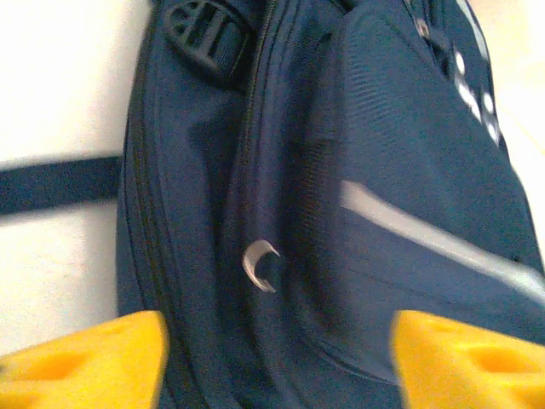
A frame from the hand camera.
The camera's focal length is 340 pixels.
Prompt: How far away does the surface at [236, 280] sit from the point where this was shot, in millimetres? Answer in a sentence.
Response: The depth of the surface at [236, 280] is 141 millimeters.

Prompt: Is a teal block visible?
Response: no

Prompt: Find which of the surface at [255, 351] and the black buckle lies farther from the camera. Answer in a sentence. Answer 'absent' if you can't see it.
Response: For the surface at [255, 351] versus the black buckle, the deeper object is the black buckle.

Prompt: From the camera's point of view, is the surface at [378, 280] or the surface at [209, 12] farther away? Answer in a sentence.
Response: Of the surface at [209, 12] and the surface at [378, 280], the one sitting further away is the surface at [209, 12].

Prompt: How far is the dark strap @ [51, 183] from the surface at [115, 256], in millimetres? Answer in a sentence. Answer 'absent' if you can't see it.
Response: Measured point to point, the dark strap @ [51, 183] and the surface at [115, 256] are 45 millimeters apart.

